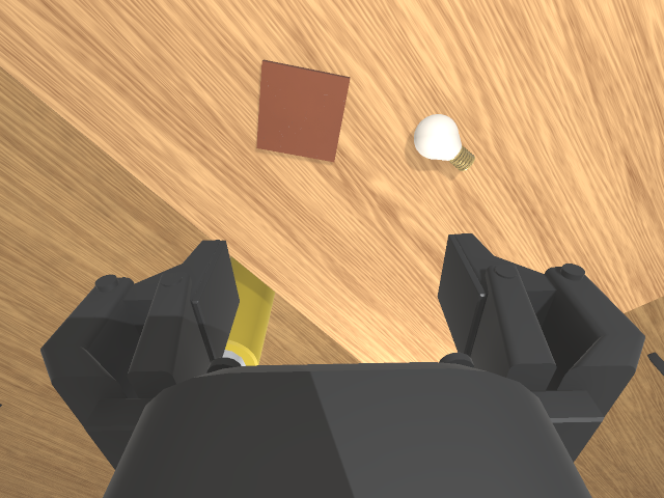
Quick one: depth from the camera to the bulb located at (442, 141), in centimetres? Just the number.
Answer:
28.1
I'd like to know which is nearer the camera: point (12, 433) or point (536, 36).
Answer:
point (536, 36)
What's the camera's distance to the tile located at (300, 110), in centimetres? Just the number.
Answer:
29.6
